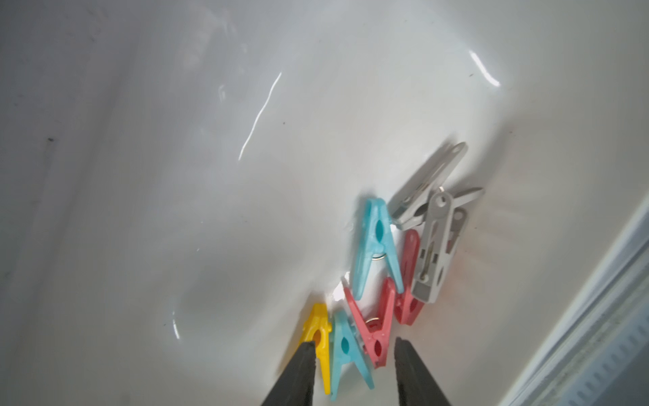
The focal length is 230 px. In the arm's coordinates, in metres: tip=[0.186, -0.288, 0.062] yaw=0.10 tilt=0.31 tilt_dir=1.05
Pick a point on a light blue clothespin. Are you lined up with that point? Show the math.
Light blue clothespin: at (377, 243)
Spot straight below the gripper: (323, 281)
Offset right in the picture ≈ 0.031 m
Offset up in the picture ≈ 0.025 m
Picture right, in the arm's axes = (cos(yaw), sin(yaw)) = (cos(0.10), sin(0.10)) = (0.995, 0.100)
Picture up, in the arm's axes = (-sin(yaw), cos(yaw)) = (-0.100, 0.995)
Move = offset right · picture right + offset up · picture up = 0.031 · (0.995, 0.100) + 0.025 · (-0.100, 0.995) = (0.028, 0.028) m
Target = tip + move = (0.186, -0.288) + (0.028, 0.028) = (0.214, -0.260) m
Length of the move = √(0.028² + 0.028²) = 0.040 m
Lined up (within 0.02 m)? 0.040 ≥ 0.02, so no
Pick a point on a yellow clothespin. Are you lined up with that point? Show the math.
Yellow clothespin: at (316, 329)
Spot straight below the gripper: (323, 281)
Offset right in the picture ≈ -0.006 m
Offset up in the picture ≈ -0.024 m
Picture right, in the arm's axes = (cos(yaw), sin(yaw)) = (cos(0.10), sin(0.10)) = (0.995, 0.100)
Picture up, in the arm's axes = (-sin(yaw), cos(yaw)) = (-0.100, 0.995)
Move = offset right · picture right + offset up · picture up = -0.006 · (0.995, 0.100) + (-0.024) · (-0.100, 0.995) = (-0.004, -0.024) m
Target = tip + move = (0.186, -0.288) + (-0.004, -0.024) = (0.182, -0.312) m
Length of the move = √((-0.004)² + (-0.024)²) = 0.024 m
Lined up (within 0.02 m)? 0.024 ≥ 0.02, so no
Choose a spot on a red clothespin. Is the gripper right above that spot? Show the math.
Red clothespin: at (409, 306)
Spot straight below the gripper: (323, 281)
Offset right in the picture ≈ 0.054 m
Offset up in the picture ≈ -0.017 m
Picture right, in the arm's axes = (cos(yaw), sin(yaw)) = (cos(0.10), sin(0.10)) = (0.995, 0.100)
Picture up, in the arm's axes = (-sin(yaw), cos(yaw)) = (-0.100, 0.995)
Move = offset right · picture right + offset up · picture up = 0.054 · (0.995, 0.100) + (-0.017) · (-0.100, 0.995) = (0.055, -0.012) m
Target = tip + move = (0.186, -0.288) + (0.055, -0.012) = (0.241, -0.300) m
Length of the move = √(0.055² + (-0.012)²) = 0.056 m
Lined up (within 0.02 m)? 0.056 ≥ 0.02, so no
